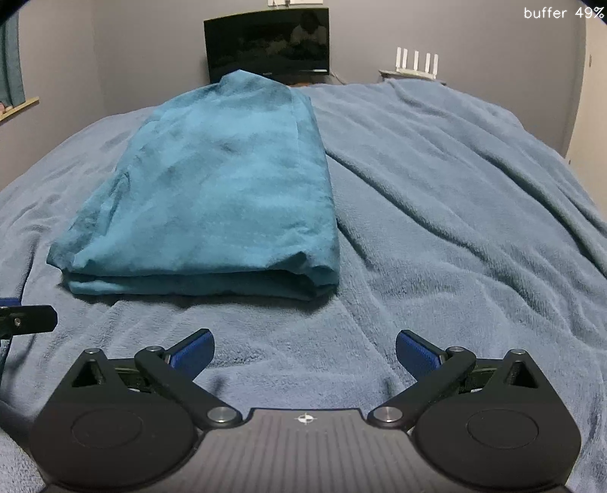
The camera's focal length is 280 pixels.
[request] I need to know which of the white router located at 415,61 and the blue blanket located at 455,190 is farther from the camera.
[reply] The white router
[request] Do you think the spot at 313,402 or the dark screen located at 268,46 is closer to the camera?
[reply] The spot at 313,402
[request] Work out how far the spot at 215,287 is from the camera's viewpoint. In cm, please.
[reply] Approx. 24.1 cm
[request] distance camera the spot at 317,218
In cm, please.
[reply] Approx. 23.0 cm
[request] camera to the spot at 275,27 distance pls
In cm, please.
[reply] Approx. 120.3 cm
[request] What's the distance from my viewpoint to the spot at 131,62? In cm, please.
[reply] Approx. 140.4 cm
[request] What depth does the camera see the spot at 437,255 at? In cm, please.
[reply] Approx. 27.0 cm
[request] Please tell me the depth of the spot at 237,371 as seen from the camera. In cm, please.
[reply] Approx. 21.0 cm
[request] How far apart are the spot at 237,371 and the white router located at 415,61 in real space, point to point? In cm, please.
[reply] Approx. 193.9 cm
